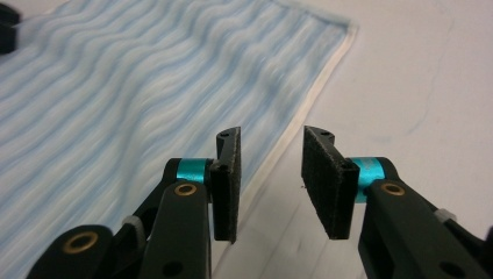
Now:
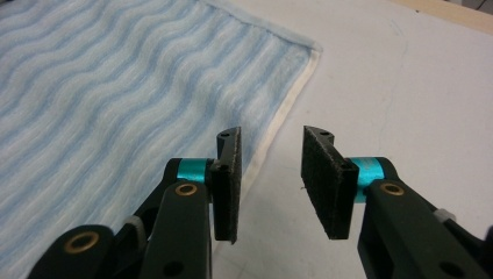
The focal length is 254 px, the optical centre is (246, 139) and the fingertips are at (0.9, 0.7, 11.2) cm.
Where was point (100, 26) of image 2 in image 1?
[157, 11]
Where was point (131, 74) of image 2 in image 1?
[186, 48]
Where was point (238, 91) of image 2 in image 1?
[279, 64]
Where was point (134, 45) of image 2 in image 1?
[188, 24]
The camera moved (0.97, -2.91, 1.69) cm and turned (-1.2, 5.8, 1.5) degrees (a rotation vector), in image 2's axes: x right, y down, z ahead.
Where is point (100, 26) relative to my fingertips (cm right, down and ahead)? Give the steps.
In image 1: (157, 11)
Lens distortion: small
Without the rotation = (157, 11) rotated by (1.2, -5.8, -1.5) degrees = (122, 1)
Disparity in y = 1 - 26 = -25 px
Pixels from centre = 1 - 139 = -138 px
Depth = (focal length · move down - pixels from centre · move ahead) / disparity = (254 · (-2.91) - (-138) · 1.69) / (-25) = (-739.14 - (-233.22)) / (-25) = -505.92 / (-25) = 20.2 cm
Right of the camera = (x - centre x) · depth / focal length = (100 - 246) · 20.2 / 254 = -11.6 cm
Down from the camera = (y - centre y) · depth / focal length = (26 - 139) · 20.2 / 254 = -9.0 cm
Offset = (right, down, depth) - fingertips = (-11.6, -9.0, 20.2) - (0.9, 0.7, 11.2) = (-12.5, -9.7, 9.0) cm
If I closed now, would that point be between the fingertips? no
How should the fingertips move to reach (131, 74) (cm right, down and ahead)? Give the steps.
In image 1: (186, 48)
Lens distortion: small
Without the rotation = (186, 48) rotated by (1.2, -5.8, -1.5) degrees = (155, 41)
Disparity in y = 41 - 74 = -33 px
Pixels from centre = 41 - 139 = -98 px
Depth = (focal length · move down - pixels from centre · move ahead) / disparity = (254 · (-2.91) - (-98) · 1.69) / (-33) = (-739.14 - (-165.62)) / (-33) = -573.52 / (-33) = 17.4 cm
Right of the camera = (x - centre x) · depth / focal length = (131 - 246) · 17.4 / 254 = -7.9 cm
Down from the camera = (y - centre y) · depth / focal length = (74 - 139) · 17.4 / 254 = -4.5 cm
Offset = (right, down, depth) - fingertips = (-7.9, -4.5, 17.4) - (0.9, 0.7, 11.2) = (-8.8, -5.2, 6.2) cm
If I closed now, would that point be between the fingertips? no
